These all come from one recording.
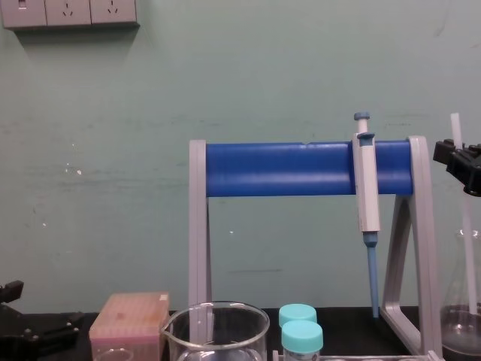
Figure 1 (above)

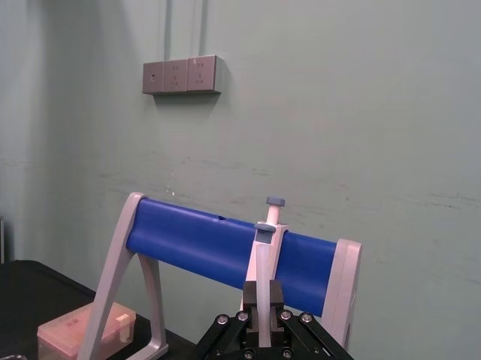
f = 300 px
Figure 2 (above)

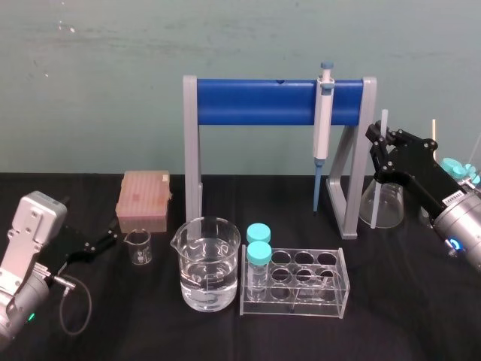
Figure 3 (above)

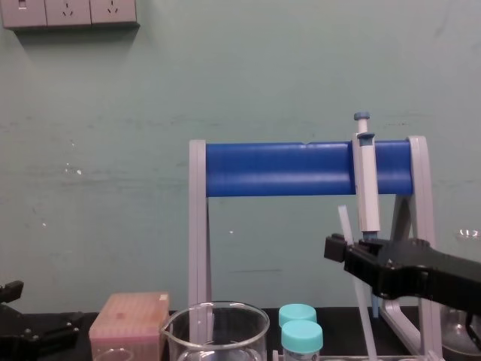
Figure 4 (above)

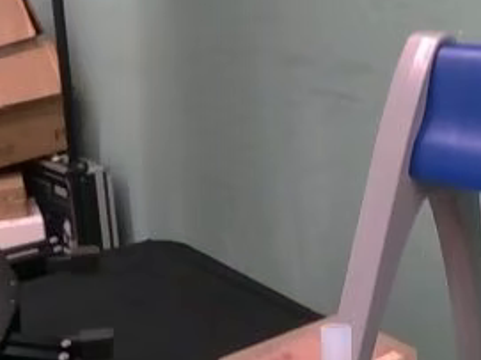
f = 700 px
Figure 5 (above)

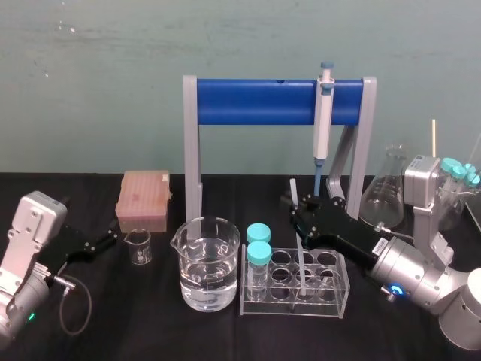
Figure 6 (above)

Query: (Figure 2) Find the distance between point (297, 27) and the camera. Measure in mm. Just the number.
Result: 656
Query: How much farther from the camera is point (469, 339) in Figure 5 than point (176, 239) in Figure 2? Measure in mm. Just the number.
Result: 67
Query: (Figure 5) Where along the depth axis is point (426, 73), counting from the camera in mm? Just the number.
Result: 339
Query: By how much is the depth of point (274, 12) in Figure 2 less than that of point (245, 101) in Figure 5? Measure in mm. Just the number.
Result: 544
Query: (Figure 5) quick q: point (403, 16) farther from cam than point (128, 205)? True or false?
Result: false
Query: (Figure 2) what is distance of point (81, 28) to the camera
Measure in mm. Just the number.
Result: 1061
